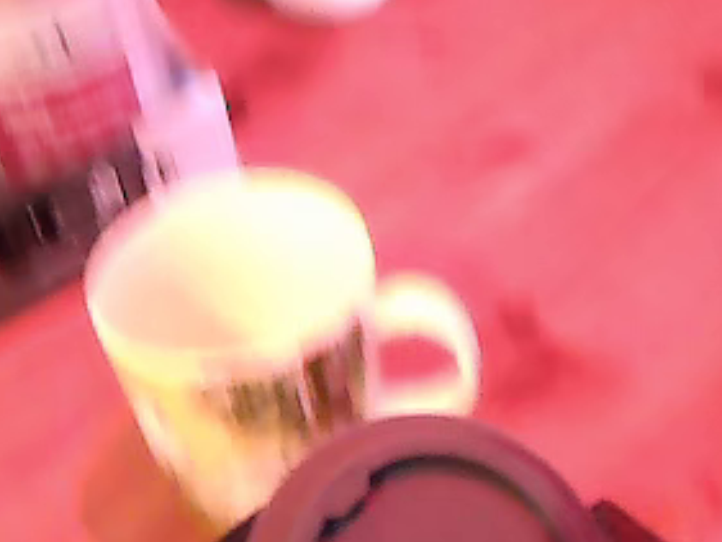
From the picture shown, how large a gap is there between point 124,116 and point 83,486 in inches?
5.49

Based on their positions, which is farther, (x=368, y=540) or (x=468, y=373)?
(x=468, y=373)

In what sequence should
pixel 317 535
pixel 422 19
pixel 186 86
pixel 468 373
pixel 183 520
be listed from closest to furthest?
pixel 317 535
pixel 468 373
pixel 183 520
pixel 186 86
pixel 422 19

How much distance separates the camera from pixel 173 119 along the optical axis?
1.478 feet

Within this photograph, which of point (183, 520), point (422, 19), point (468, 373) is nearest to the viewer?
point (468, 373)

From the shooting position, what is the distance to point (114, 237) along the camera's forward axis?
457 millimetres

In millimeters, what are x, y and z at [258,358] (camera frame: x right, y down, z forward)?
(-27, 23, 304)

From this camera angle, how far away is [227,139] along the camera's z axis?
0.47 meters

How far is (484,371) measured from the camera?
405 mm

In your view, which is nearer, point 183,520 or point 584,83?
point 183,520

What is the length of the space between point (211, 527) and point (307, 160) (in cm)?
19.7

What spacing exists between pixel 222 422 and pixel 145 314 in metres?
0.06

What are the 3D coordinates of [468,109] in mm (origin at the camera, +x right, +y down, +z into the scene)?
(49, -74, 529)

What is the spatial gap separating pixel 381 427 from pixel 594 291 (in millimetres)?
325

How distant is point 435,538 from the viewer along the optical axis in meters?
0.11

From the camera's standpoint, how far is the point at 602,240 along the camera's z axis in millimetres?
451

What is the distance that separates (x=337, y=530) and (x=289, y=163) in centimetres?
40.9

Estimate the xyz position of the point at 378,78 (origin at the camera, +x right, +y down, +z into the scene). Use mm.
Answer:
(9, -93, 557)

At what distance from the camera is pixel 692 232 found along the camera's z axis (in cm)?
44.9

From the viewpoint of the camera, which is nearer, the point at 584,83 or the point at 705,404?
the point at 705,404

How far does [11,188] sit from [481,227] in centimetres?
18.1

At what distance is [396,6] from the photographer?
608 mm

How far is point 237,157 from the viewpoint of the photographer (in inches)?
19.01
